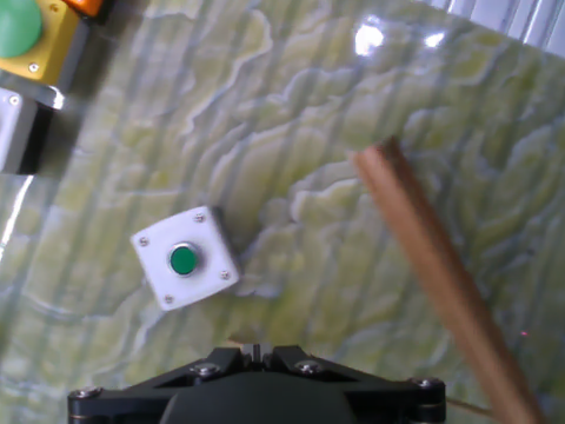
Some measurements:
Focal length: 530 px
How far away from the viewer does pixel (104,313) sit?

52.0 cm

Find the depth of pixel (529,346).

53.2 cm

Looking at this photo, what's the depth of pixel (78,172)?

51.5 cm

